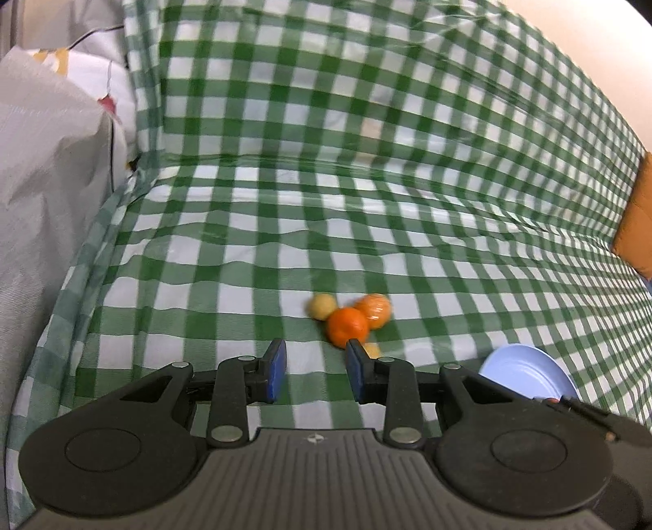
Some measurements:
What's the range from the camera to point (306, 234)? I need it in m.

It's roughly 0.365 metres from the lens.

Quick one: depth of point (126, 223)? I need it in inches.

About 12.1 inches from the camera.

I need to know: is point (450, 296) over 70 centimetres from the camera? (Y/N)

N

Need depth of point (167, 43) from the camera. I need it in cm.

It's roughly 29.0 centimetres from the lens.

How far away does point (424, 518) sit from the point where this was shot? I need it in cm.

3.6 centimetres.

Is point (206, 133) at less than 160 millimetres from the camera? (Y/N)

N

